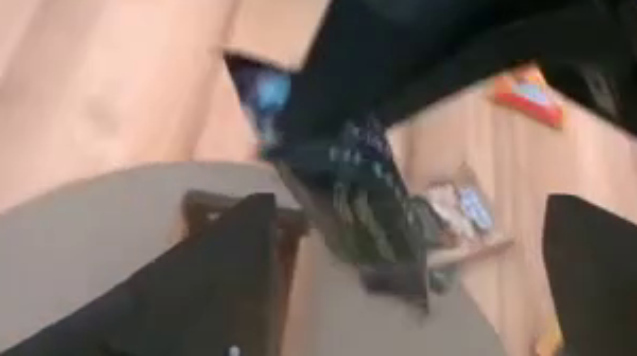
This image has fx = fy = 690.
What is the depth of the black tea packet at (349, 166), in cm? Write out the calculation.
Physical span: about 2.4 cm
Edge pixels: (300, 202), (385, 141)
Apparent span = sqrt((385 - 300)^2 + (202 - 141)^2) = 105 px
Depth = focal length * physical span / apparent span = 690 * 2.4 / 105 = 15.8 cm
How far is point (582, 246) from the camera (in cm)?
9.2
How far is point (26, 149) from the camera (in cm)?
42.9
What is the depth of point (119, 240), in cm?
40.5
